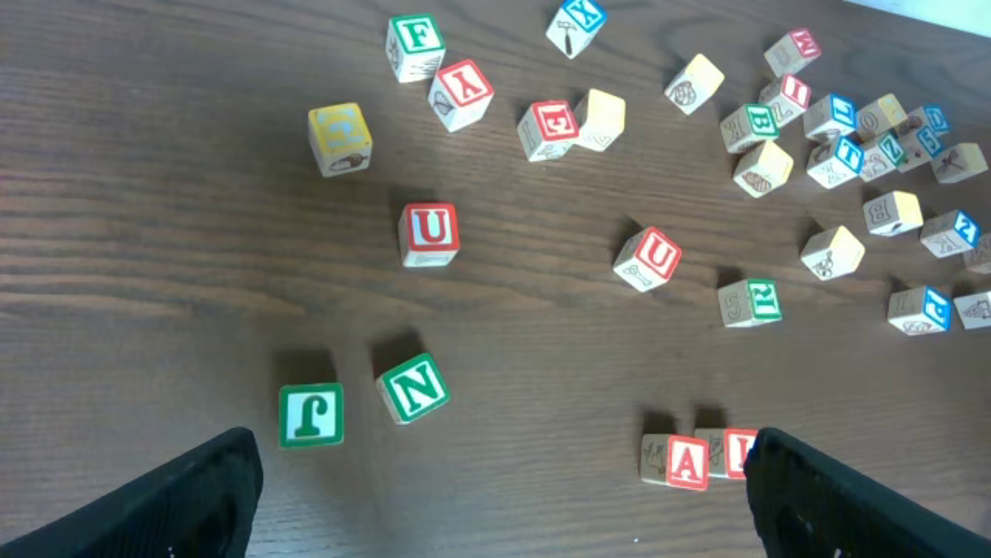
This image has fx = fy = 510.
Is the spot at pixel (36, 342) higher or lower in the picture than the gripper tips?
higher
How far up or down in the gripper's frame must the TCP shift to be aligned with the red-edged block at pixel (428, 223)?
30 mm down
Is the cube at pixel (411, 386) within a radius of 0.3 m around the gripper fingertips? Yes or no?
yes
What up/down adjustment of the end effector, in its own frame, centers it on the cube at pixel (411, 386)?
98 mm down
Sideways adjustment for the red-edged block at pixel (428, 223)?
42 mm to the left
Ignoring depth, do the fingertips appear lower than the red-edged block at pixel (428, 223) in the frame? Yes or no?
yes
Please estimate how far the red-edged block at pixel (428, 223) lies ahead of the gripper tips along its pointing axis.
approx. 212 mm
